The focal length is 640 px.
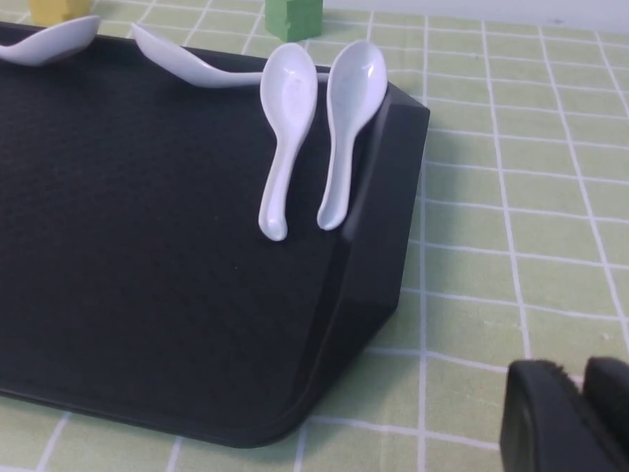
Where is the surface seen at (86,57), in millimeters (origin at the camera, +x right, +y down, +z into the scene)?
(-158, -124, 444)

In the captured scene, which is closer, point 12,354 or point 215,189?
point 12,354

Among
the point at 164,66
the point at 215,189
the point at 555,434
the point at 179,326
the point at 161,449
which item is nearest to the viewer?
the point at 555,434

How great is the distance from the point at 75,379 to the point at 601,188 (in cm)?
30.4

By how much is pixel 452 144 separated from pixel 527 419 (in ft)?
1.045

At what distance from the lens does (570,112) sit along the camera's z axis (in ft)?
1.444

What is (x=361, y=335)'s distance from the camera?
0.867 feet

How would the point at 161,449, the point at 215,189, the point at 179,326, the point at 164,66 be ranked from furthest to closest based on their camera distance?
the point at 164,66 > the point at 215,189 > the point at 179,326 > the point at 161,449

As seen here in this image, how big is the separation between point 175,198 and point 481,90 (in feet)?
0.780

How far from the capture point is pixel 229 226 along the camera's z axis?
0.330m

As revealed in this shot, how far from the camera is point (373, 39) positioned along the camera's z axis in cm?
50.6

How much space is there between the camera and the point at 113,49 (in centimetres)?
44.2

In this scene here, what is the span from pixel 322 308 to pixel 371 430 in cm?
5.9

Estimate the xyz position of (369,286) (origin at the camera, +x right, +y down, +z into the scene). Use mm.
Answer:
(24, 22, 275)

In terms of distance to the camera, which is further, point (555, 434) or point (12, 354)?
point (12, 354)

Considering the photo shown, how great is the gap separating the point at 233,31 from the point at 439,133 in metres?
0.193

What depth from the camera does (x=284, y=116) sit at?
0.387 metres

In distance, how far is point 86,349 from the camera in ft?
0.878

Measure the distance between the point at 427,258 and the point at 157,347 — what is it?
14.0cm

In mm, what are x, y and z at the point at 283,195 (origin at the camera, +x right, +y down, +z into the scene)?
(-16, -21, 336)

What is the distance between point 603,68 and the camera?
19.38 inches

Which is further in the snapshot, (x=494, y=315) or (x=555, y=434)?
(x=494, y=315)

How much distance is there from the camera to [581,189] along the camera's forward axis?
1.237 feet
